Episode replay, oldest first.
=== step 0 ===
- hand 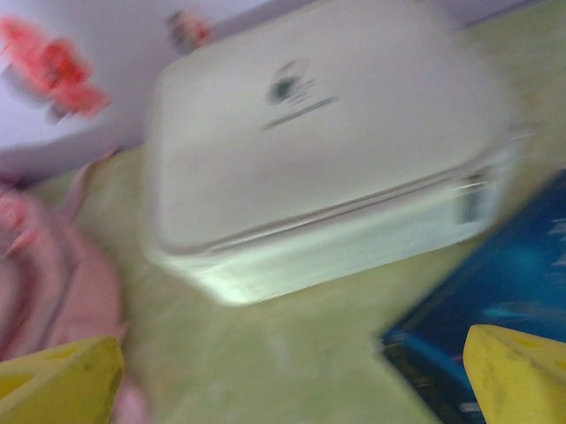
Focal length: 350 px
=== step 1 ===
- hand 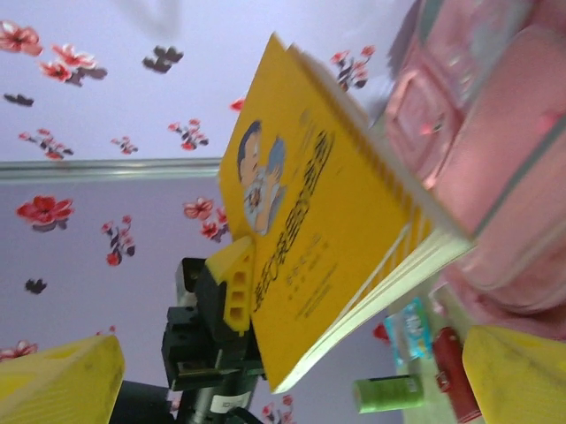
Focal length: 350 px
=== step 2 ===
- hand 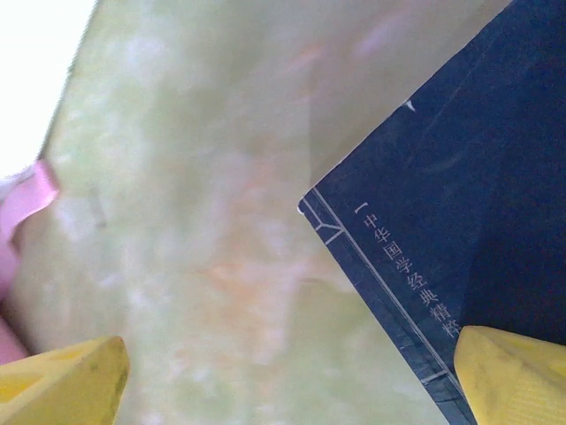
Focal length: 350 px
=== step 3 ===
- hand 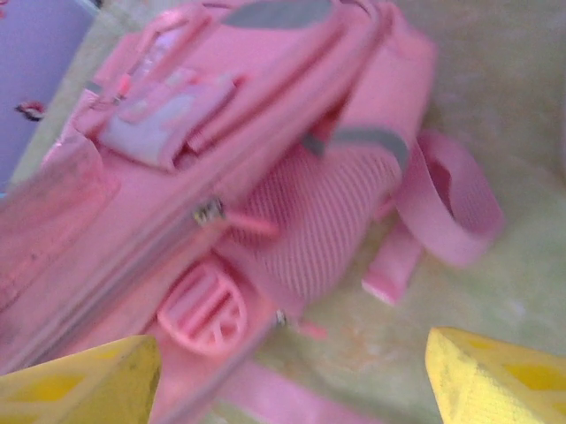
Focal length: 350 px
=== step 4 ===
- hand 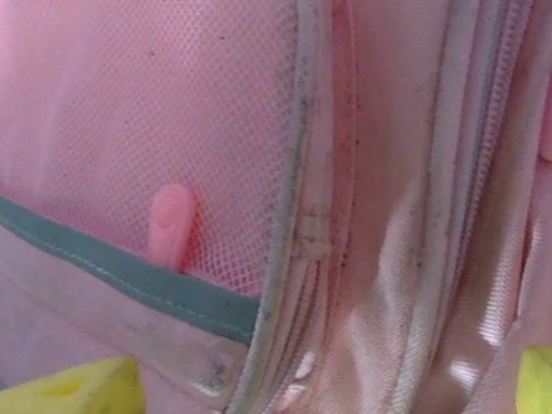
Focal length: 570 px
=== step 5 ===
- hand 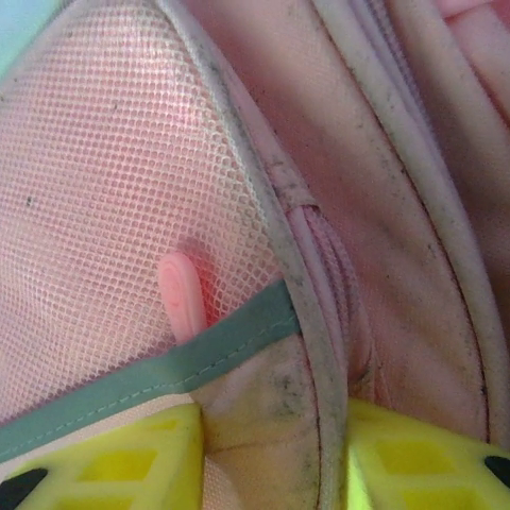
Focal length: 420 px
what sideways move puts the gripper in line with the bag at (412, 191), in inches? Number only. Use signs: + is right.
+1.3
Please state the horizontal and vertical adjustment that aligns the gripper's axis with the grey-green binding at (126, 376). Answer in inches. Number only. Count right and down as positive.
[-1.2, -0.4]
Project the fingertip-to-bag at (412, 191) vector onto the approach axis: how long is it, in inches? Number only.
0.9
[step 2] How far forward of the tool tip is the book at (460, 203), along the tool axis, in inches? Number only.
0.7
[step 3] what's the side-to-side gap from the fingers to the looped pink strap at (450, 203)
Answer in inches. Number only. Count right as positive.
+3.5
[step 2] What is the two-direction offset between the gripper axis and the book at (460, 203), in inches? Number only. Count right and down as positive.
[+1.8, -1.4]
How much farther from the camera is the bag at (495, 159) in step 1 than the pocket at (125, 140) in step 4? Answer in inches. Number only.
6.1
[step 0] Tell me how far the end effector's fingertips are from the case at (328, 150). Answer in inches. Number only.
6.1
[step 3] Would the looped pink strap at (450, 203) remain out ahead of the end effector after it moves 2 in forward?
yes
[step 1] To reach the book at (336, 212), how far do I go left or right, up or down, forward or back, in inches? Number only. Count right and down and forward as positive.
[+0.9, -0.2, +3.0]
